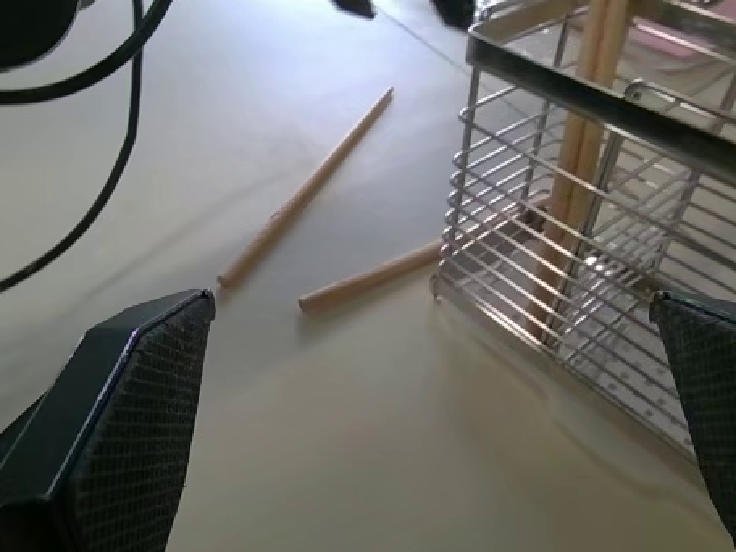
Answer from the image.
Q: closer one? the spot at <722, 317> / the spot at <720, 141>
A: The spot at <722, 317>
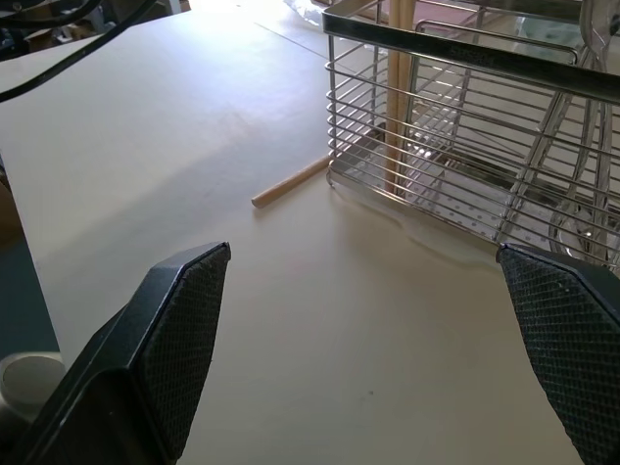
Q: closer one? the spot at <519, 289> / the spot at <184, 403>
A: The spot at <184, 403>
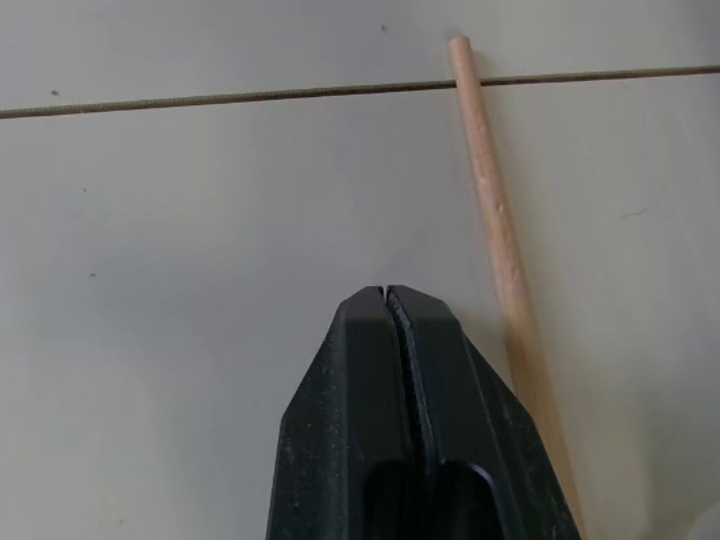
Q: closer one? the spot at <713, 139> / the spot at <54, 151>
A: The spot at <54, 151>
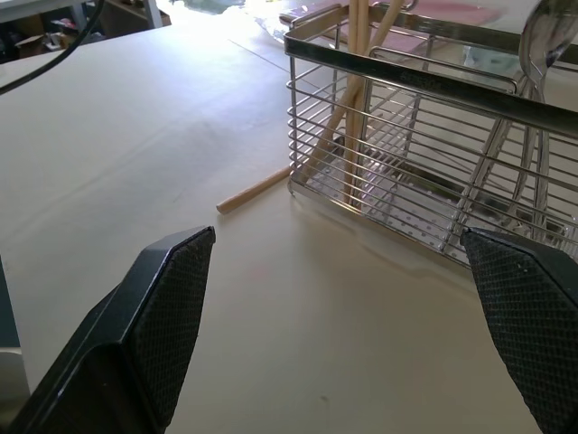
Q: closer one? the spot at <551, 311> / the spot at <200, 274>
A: The spot at <551, 311>
